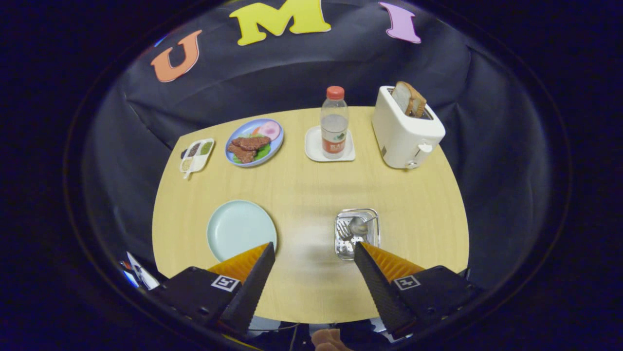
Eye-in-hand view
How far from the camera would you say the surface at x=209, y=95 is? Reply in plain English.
Looking through the camera, the surface at x=209, y=95 is about 47.9cm away.

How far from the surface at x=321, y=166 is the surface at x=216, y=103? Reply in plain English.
As the crow flies, the surface at x=216, y=103 to the surface at x=321, y=166 is 61.0cm.

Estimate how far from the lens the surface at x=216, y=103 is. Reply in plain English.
The camera depth at the surface at x=216, y=103 is 53.4cm.

